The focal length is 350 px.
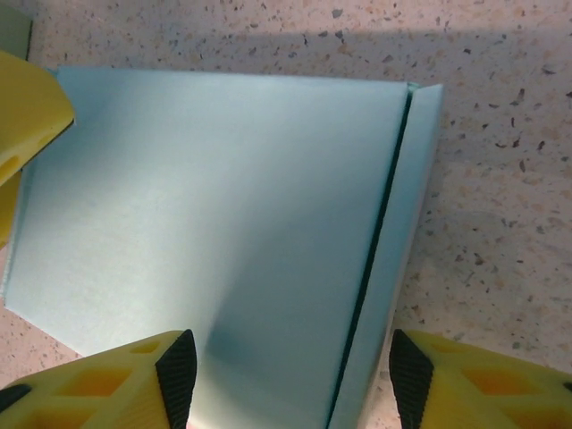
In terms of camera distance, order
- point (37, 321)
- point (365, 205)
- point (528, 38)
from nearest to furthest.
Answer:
1. point (365, 205)
2. point (528, 38)
3. point (37, 321)

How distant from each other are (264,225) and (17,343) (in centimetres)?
20.7

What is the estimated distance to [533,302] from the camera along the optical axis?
102mm

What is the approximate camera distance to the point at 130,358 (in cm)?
7.3

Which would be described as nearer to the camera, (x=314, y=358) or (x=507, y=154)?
(x=314, y=358)

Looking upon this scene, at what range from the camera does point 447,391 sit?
63mm

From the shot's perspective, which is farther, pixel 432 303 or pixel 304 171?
pixel 432 303

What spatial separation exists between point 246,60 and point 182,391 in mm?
130

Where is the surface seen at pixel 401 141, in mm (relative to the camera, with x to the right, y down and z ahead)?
(28, -19, 85)

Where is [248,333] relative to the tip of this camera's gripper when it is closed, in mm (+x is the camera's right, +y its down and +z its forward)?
(-12, -3, 2)

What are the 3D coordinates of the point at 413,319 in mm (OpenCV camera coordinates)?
(42, 34, 116)

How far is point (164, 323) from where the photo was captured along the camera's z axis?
107 mm

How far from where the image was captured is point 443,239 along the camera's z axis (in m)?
0.113

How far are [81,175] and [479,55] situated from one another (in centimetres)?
14.5

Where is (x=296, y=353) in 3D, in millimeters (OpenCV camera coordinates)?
(2, 34, 89)

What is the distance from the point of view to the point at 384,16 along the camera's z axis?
127 mm

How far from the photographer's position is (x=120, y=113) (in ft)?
0.410

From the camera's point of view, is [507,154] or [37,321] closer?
[507,154]

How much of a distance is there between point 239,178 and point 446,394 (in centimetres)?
7.2

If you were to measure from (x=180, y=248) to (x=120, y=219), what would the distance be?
0.094 ft

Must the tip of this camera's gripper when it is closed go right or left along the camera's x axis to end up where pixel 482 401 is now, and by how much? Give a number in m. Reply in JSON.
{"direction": "right", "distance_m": 0.031}

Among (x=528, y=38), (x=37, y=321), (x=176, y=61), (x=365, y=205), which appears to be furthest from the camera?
(x=176, y=61)

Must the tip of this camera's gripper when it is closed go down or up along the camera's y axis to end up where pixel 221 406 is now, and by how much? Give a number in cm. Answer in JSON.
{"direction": "down", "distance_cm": 1.7}

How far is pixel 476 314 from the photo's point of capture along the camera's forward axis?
0.108m

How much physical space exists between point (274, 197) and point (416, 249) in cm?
5.3

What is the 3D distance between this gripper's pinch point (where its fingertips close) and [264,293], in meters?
0.016

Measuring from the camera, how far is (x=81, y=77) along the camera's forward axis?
0.447ft
